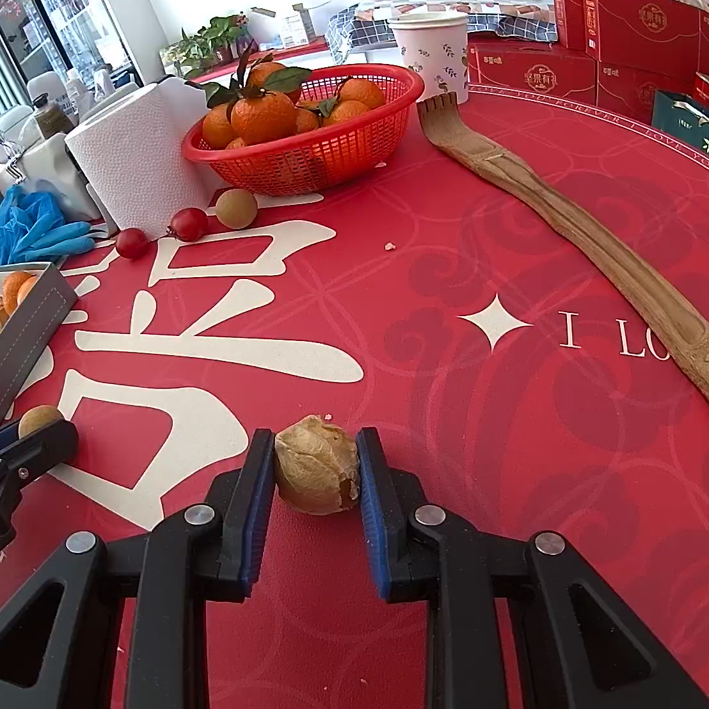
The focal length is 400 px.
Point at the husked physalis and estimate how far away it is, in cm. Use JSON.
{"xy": [317, 464], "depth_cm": 9.9}
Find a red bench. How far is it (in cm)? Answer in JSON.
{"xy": [441, 285], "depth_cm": 16.4}
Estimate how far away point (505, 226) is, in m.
0.177
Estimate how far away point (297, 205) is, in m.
0.235
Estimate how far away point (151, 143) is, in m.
0.215
